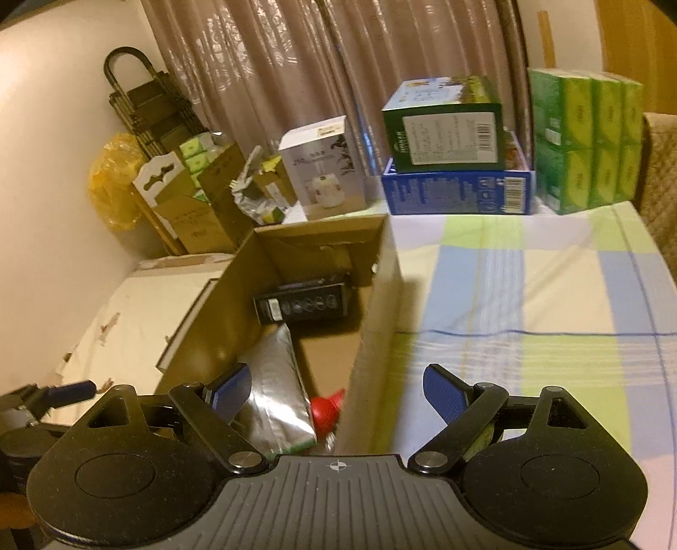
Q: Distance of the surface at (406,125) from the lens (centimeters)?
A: 46
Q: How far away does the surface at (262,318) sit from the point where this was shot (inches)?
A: 18
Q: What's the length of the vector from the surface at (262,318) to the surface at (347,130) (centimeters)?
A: 40
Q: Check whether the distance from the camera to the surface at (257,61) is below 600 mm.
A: no
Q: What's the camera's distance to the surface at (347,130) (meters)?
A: 0.57
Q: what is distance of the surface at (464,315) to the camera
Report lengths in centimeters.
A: 40
